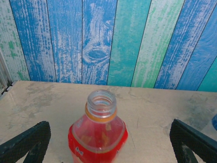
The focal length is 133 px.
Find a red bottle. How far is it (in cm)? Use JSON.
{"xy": [98, 136], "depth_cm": 12.8}
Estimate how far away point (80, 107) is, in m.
0.396
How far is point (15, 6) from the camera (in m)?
0.356
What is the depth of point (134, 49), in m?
0.445
